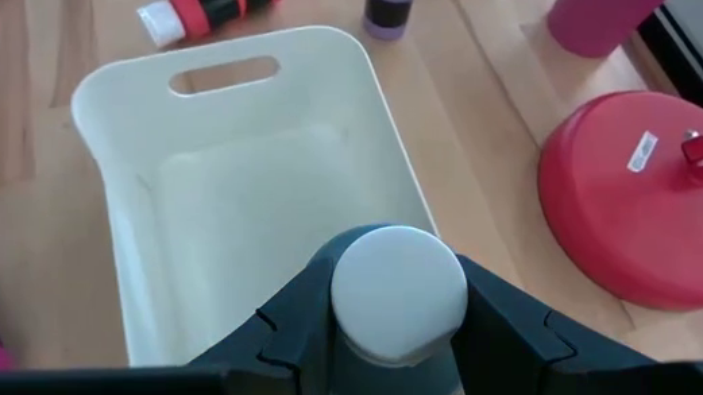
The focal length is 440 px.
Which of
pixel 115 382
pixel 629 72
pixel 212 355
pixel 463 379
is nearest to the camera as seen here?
pixel 115 382

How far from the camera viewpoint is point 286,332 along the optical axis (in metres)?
0.068

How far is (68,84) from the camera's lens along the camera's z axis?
0.292 metres

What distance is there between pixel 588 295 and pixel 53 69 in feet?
1.231

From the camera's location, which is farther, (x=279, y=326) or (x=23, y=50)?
(x=23, y=50)

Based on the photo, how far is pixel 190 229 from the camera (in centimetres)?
25.8

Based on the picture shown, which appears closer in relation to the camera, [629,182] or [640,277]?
[640,277]

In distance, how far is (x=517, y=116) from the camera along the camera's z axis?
310mm

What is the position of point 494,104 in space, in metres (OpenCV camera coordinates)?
(0.102, -0.066, 0.312)

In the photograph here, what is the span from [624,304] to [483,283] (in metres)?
0.226

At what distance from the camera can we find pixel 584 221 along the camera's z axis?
0.255 metres

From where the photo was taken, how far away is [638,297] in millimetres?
252

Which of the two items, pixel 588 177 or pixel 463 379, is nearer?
pixel 463 379

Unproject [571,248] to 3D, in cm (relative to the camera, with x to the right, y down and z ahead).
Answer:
(13.4, 3.1, 26.5)

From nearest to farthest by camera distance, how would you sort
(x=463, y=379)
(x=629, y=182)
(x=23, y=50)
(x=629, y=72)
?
(x=463, y=379) → (x=629, y=182) → (x=23, y=50) → (x=629, y=72)

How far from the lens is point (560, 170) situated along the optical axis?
270mm

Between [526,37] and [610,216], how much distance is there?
16.1 cm

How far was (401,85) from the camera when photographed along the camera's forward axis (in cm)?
31.3

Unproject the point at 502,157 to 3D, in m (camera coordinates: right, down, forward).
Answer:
(0.102, -0.027, 0.296)

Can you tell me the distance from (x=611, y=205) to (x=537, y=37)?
0.155 meters

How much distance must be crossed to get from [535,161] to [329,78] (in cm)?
15.2

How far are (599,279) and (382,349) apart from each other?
231 mm

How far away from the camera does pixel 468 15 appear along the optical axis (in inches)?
13.54
